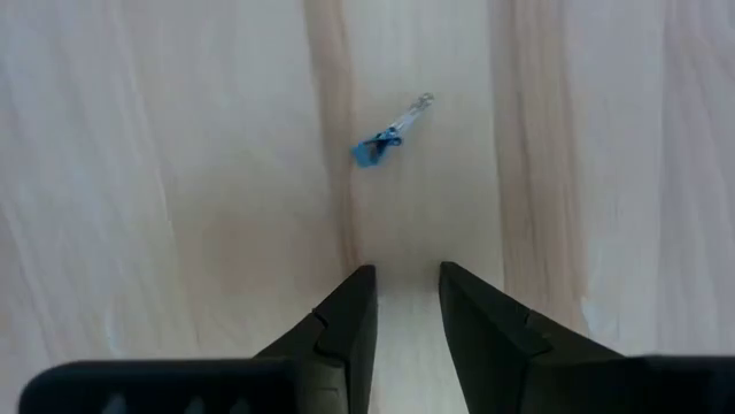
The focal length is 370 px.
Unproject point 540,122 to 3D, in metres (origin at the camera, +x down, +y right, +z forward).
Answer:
(-0.024, 0.046, 0.099)

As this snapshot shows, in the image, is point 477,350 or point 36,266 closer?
point 477,350

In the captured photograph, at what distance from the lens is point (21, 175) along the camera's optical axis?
0.324 feet

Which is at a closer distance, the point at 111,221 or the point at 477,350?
the point at 477,350

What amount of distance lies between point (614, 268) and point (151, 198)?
133 millimetres

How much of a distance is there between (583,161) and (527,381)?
0.07 m

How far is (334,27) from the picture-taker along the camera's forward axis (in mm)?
94

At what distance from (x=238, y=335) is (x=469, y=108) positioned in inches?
3.59

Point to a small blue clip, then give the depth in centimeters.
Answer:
(379, 144), 9.9 centimeters

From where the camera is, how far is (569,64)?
97 millimetres

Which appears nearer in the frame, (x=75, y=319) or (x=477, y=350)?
(x=477, y=350)

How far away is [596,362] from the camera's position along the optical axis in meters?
0.04

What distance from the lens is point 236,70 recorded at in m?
0.10

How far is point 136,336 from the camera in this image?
0.353 ft

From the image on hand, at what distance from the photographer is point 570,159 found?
101 millimetres

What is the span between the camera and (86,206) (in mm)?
101

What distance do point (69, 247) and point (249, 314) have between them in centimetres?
5.3

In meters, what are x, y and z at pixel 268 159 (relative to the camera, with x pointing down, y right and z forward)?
(-0.014, -0.027, 0.099)
